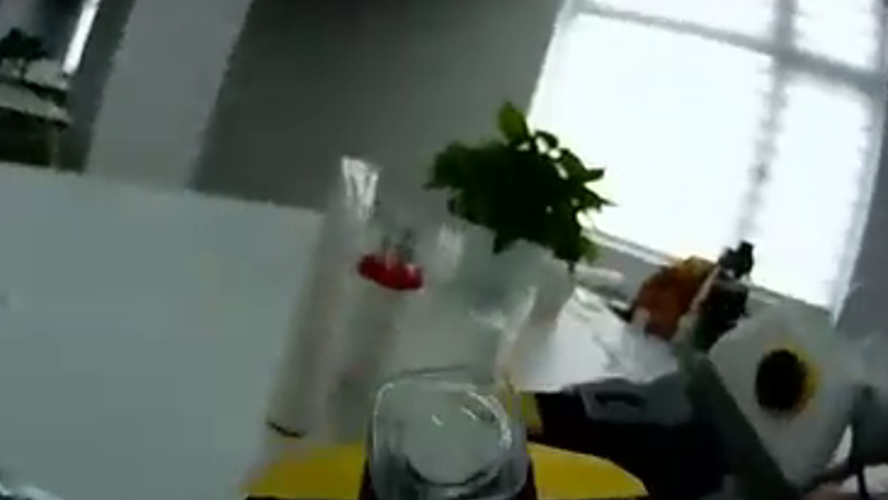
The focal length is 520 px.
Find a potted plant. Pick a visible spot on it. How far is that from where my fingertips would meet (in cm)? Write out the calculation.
Where the fingertips would meet: at (426, 411), depth: about 12.4 cm
Potted plant: at (520, 190), depth: about 99.4 cm
Ahead = object depth - fingertip depth = 99.4 - 12.4 = 87.0 cm
Right of the fingertips: about 16.6 cm
Down from the fingertips: about -9.2 cm
Straight-line distance = sqrt(ahead^2 + right^2 + down^2) = sqrt(87.0^2 + 16.6^2 + (-9.2)^2) = 89.0 cm
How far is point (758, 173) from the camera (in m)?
2.086
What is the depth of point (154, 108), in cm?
253.2
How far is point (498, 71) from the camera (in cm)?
275.5
